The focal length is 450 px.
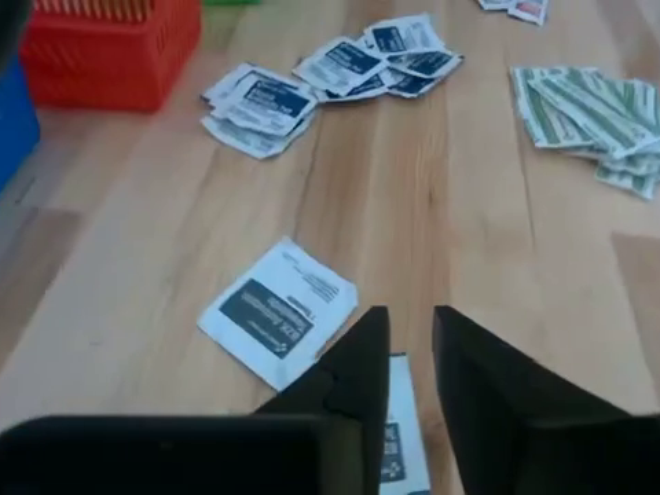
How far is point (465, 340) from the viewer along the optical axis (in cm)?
8.3

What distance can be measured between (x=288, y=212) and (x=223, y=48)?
0.512 ft

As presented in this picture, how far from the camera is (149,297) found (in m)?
0.202

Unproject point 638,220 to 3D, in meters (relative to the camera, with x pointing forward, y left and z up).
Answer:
(0.231, -0.172, 0.015)

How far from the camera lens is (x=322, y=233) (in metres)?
0.224

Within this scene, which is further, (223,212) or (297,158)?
(297,158)

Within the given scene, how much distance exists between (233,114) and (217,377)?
0.157 meters

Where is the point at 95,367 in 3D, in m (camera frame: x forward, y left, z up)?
(0.184, 0.092, -0.048)

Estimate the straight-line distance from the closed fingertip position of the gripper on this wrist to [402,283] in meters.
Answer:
0.100

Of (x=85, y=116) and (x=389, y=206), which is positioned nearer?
(x=389, y=206)

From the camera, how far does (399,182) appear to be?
0.806 feet

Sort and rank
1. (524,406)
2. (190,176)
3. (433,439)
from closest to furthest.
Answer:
1. (524,406)
2. (433,439)
3. (190,176)

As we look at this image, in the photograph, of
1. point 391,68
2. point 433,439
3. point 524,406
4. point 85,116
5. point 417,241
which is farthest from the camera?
point 391,68

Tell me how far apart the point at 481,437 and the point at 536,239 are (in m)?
0.176

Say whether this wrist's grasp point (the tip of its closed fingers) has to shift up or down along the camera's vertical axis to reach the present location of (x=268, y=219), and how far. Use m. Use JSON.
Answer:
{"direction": "up", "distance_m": 0.034}

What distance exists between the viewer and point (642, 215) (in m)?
0.233

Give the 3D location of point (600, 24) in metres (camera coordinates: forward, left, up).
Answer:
(0.357, -0.230, 0.190)

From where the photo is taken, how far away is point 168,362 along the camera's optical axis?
0.185 m

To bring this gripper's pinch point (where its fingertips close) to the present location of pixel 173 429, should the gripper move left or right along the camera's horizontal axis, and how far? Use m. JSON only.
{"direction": "left", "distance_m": 0.033}

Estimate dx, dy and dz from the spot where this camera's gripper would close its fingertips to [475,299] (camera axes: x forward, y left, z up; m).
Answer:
(0.094, -0.047, -0.004)

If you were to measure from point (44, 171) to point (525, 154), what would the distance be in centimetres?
26.8

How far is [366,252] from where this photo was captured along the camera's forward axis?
0.217m

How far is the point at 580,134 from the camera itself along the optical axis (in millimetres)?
249

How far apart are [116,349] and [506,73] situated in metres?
0.297

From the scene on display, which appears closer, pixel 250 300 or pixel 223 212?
pixel 250 300

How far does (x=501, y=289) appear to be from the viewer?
20.5cm
